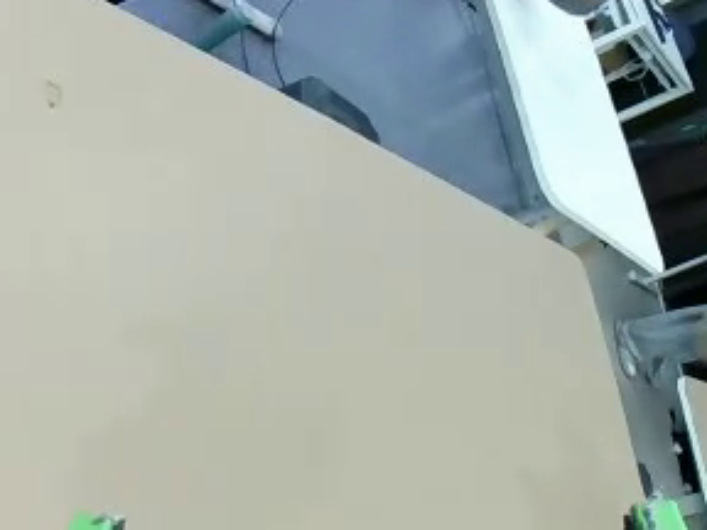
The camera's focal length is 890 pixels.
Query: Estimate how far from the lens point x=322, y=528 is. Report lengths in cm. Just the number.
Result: 60.8
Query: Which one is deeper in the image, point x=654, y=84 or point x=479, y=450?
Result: point x=654, y=84
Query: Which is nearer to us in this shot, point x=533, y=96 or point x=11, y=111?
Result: point x=11, y=111
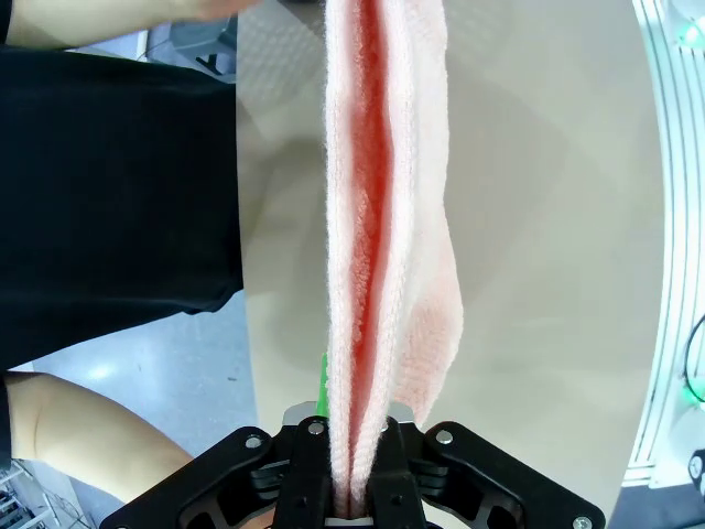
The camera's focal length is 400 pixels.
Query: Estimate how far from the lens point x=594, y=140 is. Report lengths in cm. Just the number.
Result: 41.8
